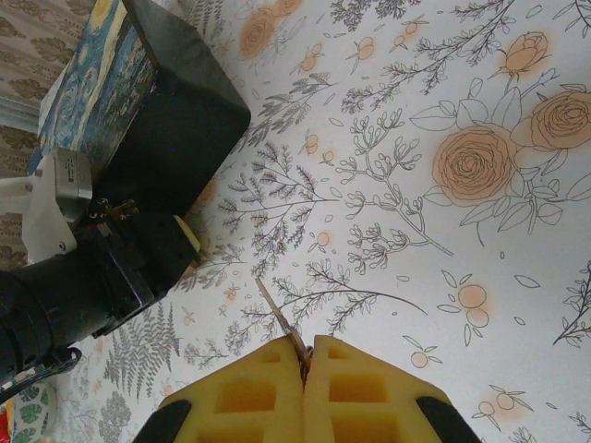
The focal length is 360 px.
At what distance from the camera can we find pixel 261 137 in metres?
0.284

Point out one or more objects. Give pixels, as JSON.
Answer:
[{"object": "key", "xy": [275, 312]}]

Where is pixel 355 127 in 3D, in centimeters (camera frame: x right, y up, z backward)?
(3.6, 5.9, -22.8)

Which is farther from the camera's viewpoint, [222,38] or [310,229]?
[222,38]

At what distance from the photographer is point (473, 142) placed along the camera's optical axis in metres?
0.181

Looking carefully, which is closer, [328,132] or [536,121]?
[536,121]

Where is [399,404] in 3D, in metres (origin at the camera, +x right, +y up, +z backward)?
(0.017, -0.032, -0.062)

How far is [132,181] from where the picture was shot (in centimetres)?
27.7

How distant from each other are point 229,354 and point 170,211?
0.449 feet

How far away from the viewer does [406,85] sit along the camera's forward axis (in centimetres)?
20.9

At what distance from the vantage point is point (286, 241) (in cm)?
25.3

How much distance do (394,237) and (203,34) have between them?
11.65 inches

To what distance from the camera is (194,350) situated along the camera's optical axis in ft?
0.997

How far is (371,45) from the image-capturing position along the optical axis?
8.99 inches

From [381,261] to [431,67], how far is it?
0.112 metres

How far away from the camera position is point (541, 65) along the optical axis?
0.165m

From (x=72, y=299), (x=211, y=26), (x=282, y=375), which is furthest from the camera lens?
(x=211, y=26)
